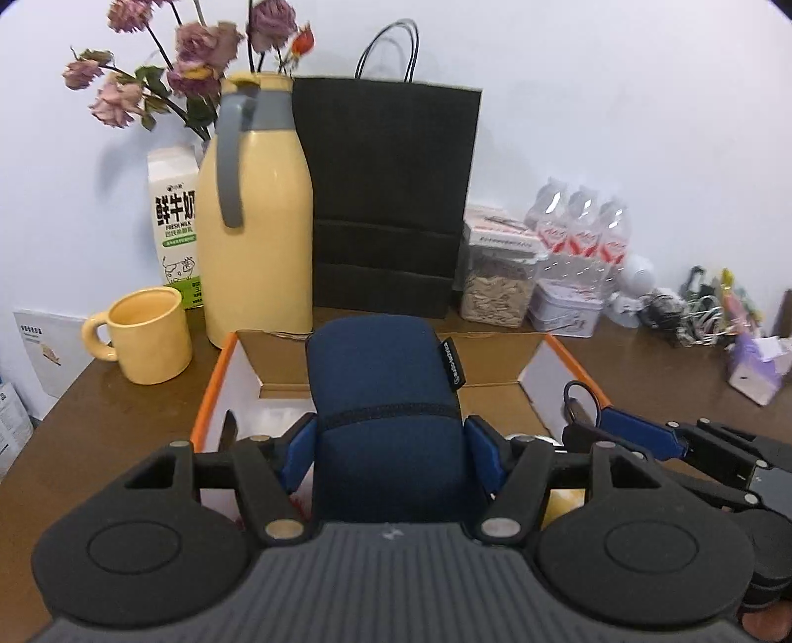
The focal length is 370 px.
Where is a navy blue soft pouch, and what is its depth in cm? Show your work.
Position in the image: (381, 395)
Opposite edges: (315, 420), (460, 416)
Span in the image = sqrt((460 - 315)^2 + (420 - 416)^2) = 145 px
Actual span: about 5.5 cm
Depth = focal length * actual span / span in the image = 370 * 5.5 / 145 = 14.0 cm
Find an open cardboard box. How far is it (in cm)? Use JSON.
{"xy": [554, 356], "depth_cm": 36.1}
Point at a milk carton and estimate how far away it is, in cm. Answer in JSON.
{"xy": [173, 228], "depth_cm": 41.6}
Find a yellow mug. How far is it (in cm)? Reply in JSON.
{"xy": [144, 341], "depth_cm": 31.6}
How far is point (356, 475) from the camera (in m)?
0.12
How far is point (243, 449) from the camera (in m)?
0.09
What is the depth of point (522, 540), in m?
0.06
